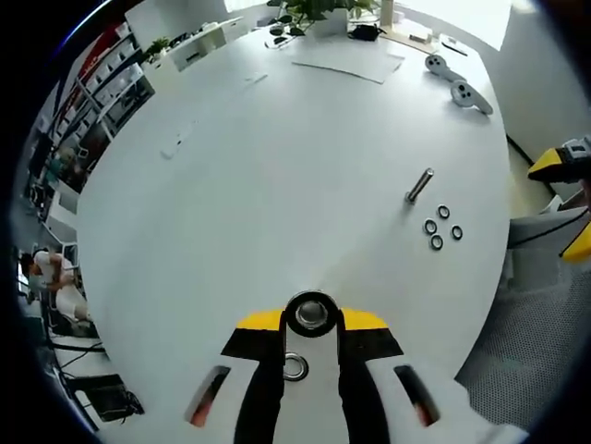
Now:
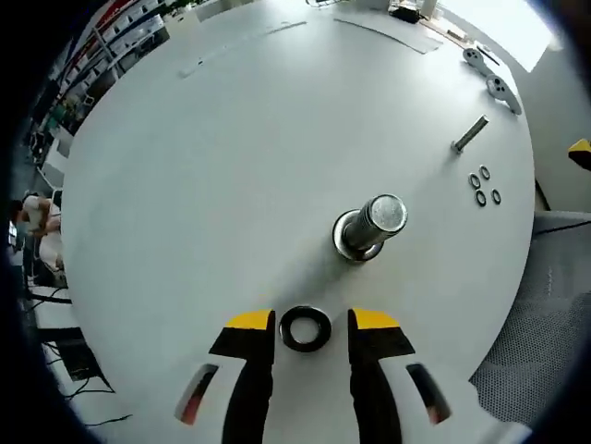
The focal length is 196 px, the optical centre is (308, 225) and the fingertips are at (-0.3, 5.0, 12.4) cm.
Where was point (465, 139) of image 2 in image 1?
[416, 191]
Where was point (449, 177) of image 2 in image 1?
[403, 228]
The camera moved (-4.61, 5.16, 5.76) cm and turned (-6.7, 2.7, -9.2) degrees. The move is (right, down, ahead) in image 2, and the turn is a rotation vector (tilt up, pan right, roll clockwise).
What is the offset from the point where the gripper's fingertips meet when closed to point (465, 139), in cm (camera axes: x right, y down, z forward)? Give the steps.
In image 1: (416, 191)
Lens distortion: too large to triangulate
Depth by eye ≈ 14.2 cm
Right of the camera ≈ 16.7 cm
Down from the camera ≈ -9.1 cm
Offset = (right, down, depth) - fingertips = (16.7, -9.1, 14.2) - (-0.3, 5.0, 12.4) = (17.0, -14.1, 1.8) cm
Between the fingers? no
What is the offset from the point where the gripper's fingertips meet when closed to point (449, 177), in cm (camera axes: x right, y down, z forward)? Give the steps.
In image 1: (403, 228)
Lens distortion: too large to triangulate
Depth by eye ≈ 15.6 cm
Right of the camera ≈ 14.2 cm
Down from the camera ≈ -4.8 cm
Offset = (right, down, depth) - fingertips = (14.2, -4.8, 15.6) - (-0.3, 5.0, 12.4) = (14.5, -9.8, 3.2) cm
Between the fingers? no
